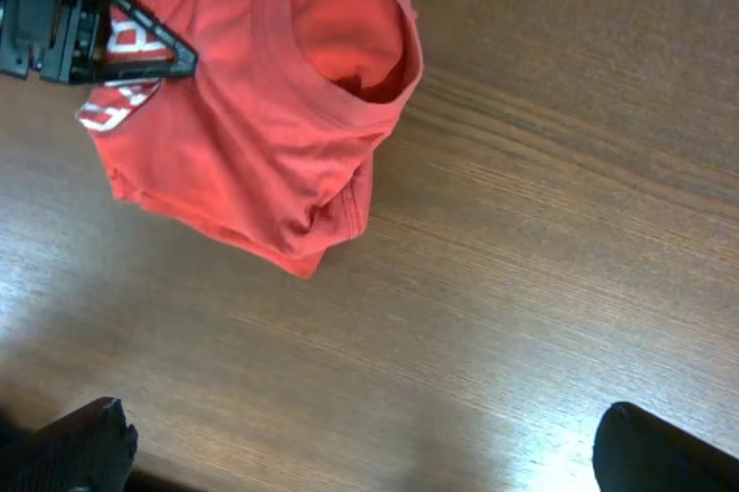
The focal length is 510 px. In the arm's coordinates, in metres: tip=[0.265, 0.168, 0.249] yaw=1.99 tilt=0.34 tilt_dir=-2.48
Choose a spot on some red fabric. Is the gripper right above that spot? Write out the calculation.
Red fabric: pixel (236, 145)
Where the gripper would land: (396, 257)
Error right in the picture ≈ -0.100 m
Error up in the picture ≈ 0.074 m
Picture right, in the arm's axes = (cos(yaw), sin(yaw)) = (cos(1.99), sin(1.99)) = (-0.407, 0.913)
Picture up, in the arm's axes = (-sin(yaw), cos(yaw)) = (-0.913, -0.407)
Move = error right * picture right + error up * picture up = -0.100 * (-0.407, 0.913) + 0.074 * (-0.913, -0.407) = (-0.027, -0.121) m
Goal = tip + move = (0.265, 0.168) + (-0.027, -0.121) = (0.238, 0.047) m
Distance to move = sqrt((-0.027)^2 + (-0.121)^2) = 0.124 m
Lined up (within 0.02 m)? 0.124 >= 0.02, so no
